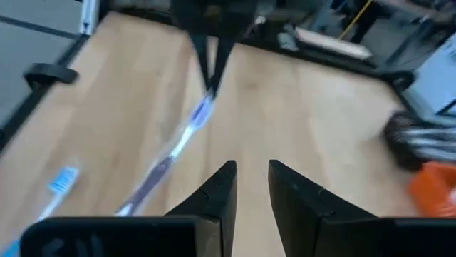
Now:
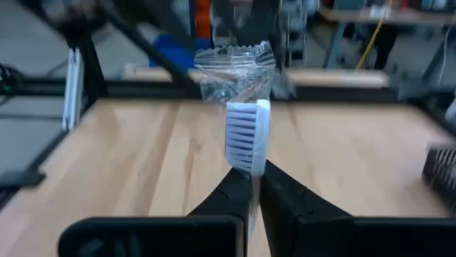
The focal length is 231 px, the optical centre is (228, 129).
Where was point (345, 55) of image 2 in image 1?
[327, 24]
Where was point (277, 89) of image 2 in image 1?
[284, 41]
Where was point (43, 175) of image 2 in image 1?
[76, 73]
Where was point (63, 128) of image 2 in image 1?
[81, 32]
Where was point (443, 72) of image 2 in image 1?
[402, 62]
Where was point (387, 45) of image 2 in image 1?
[367, 24]
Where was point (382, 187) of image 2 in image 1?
[353, 134]
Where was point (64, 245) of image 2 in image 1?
on the gripper
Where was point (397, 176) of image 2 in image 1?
[365, 129]
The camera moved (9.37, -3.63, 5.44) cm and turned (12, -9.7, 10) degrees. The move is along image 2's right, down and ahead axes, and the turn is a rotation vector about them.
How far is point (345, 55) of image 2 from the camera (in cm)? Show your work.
Same point in image 1: (327, 24)
Lens distortion: small
Corrected for the turn = (327, 24) rotated by (-12, 9.7, -10) degrees = (350, 53)
Shift in x = 350 − 345 = 5 px, too small to triangulate
Estimated depth ≈ 301.9 cm
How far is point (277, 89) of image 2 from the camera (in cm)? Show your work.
Same point in image 1: (284, 41)
Lens distortion: small
Corrected for the turn = (284, 41) rotated by (-12, 9.7, -10) degrees = (310, 78)
Shift in x = 310 − 277 = 33 px
Pixels from centre = 310 − 228 = 82 px
Depth = (focal length × move right − pixels from centre × move ahead) / shift = (231 × 9.37 − 82 × 5.44) / 33 = (2164.47 − 446.08) / 33 = 1718.39 / 33 = 52.1 cm
